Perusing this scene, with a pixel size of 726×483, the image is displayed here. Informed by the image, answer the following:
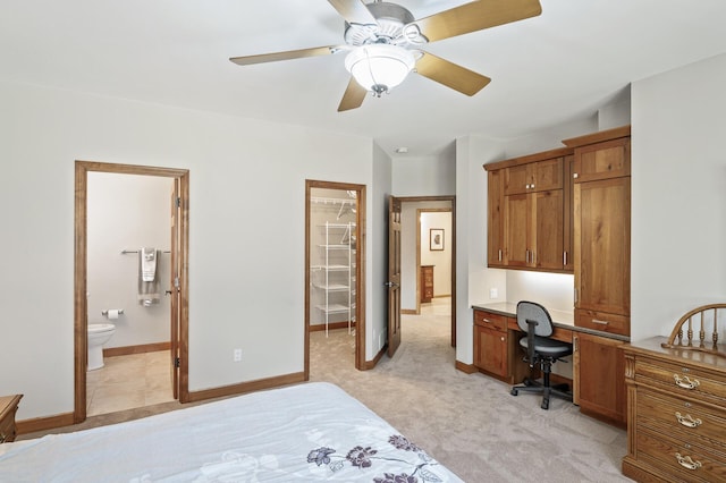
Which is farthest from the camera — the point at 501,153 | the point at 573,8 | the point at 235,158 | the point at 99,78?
the point at 501,153

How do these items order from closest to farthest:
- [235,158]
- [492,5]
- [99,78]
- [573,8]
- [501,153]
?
1. [492,5]
2. [573,8]
3. [99,78]
4. [235,158]
5. [501,153]

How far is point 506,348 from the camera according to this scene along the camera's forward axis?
3.84 meters

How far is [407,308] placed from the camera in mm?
7656

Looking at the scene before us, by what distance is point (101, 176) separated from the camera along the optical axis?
4.59 m

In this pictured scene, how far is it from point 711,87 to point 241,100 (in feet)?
11.1

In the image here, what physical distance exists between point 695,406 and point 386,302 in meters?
3.28

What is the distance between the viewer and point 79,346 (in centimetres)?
302

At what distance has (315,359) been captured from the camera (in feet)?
15.3

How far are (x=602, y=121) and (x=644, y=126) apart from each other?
2.23ft

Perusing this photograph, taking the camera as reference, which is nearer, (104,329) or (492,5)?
(492,5)

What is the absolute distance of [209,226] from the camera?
138 inches

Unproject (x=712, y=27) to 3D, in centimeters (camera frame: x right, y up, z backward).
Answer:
(195, 119, -209)

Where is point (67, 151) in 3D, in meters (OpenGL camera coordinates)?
(-2.34, 0.71, -2.98)

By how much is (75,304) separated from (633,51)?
14.4ft

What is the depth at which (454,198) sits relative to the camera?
502 centimetres

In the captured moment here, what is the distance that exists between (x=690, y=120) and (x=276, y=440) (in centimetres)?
316

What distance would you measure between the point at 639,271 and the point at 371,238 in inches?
99.4

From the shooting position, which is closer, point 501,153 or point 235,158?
point 235,158

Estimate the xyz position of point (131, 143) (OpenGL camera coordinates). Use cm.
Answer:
(-196, 83, -319)

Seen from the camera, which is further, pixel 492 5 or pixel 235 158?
pixel 235 158

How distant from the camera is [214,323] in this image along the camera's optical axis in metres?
3.53

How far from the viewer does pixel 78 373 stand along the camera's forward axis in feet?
9.89
